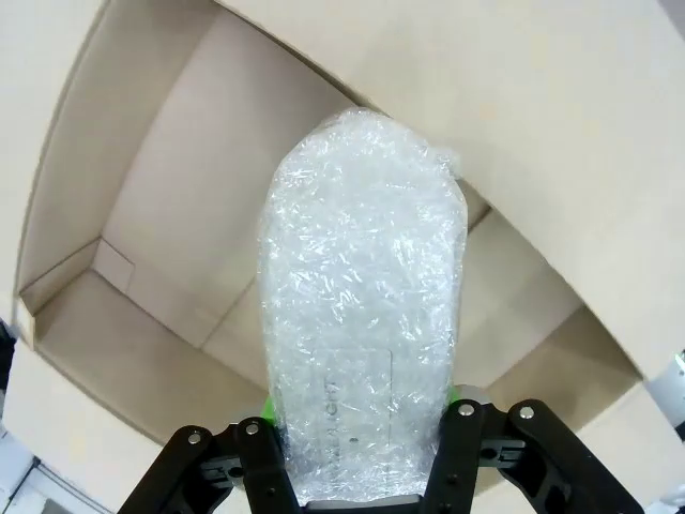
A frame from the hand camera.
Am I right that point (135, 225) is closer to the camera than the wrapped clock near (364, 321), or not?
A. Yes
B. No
B.
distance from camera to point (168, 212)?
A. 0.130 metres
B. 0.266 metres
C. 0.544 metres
B.
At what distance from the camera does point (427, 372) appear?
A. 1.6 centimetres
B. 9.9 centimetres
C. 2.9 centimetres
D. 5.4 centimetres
B.
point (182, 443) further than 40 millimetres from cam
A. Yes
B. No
A.
